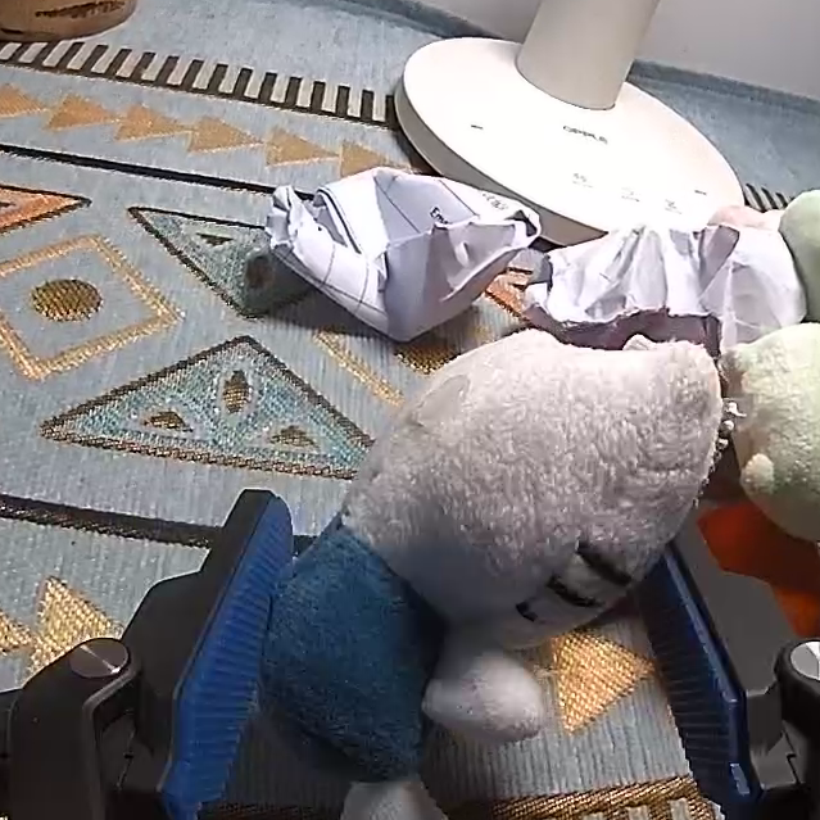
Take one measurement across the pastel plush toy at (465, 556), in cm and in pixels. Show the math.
Actual size ≈ 3.4 cm
Edge pixels: (354, 482), (572, 628)
Size in pixels = √((572 − 354)² + (628 − 482)²) = 262 px
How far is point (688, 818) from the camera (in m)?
0.14
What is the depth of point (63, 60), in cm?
28.0
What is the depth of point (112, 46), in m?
0.30
